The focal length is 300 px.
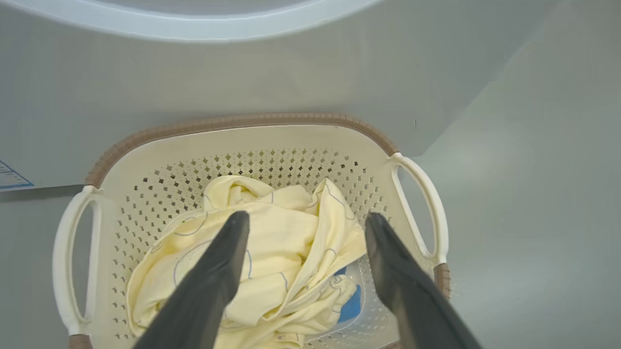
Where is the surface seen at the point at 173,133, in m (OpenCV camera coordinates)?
(-0.132, -0.040, 0.288)

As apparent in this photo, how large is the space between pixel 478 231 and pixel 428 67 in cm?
28.9

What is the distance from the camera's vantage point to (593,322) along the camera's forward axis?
410 millimetres

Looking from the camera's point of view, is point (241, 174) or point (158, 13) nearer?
point (158, 13)

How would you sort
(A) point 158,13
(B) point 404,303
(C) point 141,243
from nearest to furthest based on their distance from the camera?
(B) point 404,303
(A) point 158,13
(C) point 141,243

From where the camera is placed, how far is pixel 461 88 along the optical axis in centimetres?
33.8

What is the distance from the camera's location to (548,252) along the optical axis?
457mm

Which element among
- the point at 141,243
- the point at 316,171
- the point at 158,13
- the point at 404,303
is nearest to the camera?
the point at 404,303

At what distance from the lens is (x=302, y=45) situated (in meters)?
0.248

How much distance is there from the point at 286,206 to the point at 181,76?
0.165 meters

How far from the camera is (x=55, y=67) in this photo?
0.722ft

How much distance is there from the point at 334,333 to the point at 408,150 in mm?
275

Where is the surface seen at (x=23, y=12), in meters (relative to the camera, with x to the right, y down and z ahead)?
(-0.182, -0.103, 0.185)

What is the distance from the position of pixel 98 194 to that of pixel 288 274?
0.585ft

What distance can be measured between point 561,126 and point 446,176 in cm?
32.7

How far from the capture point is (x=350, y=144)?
0.335 m

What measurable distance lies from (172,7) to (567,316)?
23.81 inches

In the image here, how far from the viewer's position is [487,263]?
1.410 feet

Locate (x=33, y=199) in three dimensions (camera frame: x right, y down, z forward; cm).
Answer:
(-35.7, 3.1, 36.8)

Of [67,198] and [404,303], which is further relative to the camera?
[67,198]

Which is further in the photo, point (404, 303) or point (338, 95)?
point (338, 95)

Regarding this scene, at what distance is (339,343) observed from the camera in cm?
27.4

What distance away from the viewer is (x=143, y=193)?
29.6cm
